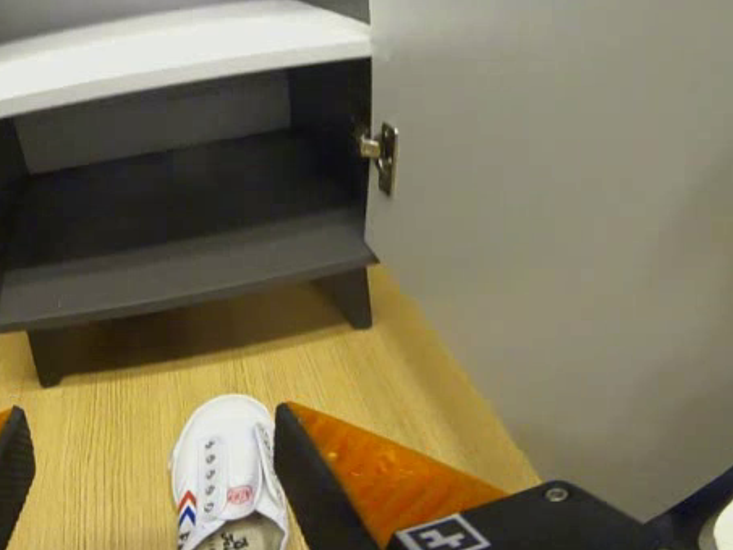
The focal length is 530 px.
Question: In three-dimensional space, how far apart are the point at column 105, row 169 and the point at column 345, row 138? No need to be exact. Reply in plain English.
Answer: Around 297 millimeters.

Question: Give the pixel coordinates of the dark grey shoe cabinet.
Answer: column 109, row 16

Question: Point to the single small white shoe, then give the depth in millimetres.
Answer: column 228, row 503, 313 millimeters

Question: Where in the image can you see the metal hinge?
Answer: column 382, row 156

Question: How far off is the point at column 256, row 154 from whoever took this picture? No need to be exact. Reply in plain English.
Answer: Its depth is about 606 millimeters.

